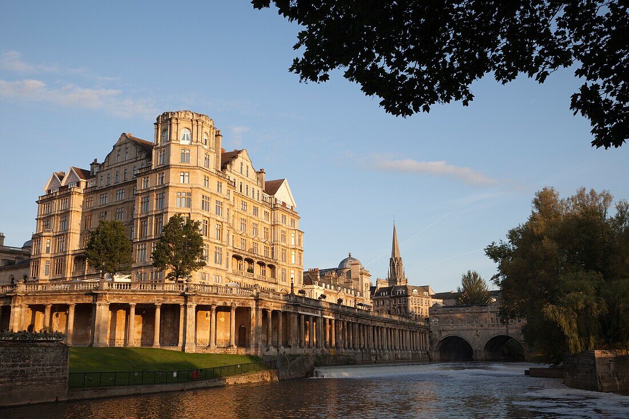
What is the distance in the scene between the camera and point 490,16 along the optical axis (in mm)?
17406

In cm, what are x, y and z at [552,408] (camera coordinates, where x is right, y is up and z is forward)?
(1363, -1142, 3312)

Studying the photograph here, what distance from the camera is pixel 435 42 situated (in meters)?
18.0

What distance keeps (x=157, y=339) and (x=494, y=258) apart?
1659 inches

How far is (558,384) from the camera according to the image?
4959cm

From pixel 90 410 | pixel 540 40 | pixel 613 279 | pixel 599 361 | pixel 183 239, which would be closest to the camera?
pixel 540 40

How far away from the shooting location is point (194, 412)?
3139cm

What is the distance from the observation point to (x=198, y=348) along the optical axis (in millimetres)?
62750

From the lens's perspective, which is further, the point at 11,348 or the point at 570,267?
the point at 570,267

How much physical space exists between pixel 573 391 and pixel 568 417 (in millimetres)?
15131

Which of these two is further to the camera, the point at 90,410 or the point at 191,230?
the point at 191,230

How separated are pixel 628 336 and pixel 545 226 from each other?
17.8 m

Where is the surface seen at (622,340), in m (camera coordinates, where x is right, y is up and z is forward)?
(24.53, -10.46, 46.03)

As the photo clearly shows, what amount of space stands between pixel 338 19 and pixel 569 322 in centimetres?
3828

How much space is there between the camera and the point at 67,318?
208ft

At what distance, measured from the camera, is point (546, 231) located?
60.4 m

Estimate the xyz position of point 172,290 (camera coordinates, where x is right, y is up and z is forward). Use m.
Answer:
(-15.67, -8.89, 63.84)

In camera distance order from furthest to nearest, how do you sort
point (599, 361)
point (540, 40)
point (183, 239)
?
point (183, 239)
point (599, 361)
point (540, 40)

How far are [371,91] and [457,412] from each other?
21.3m

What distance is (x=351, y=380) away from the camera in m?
61.1

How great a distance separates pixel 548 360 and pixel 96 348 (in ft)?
147

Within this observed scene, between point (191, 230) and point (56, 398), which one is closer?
point (56, 398)

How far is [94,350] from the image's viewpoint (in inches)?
2084
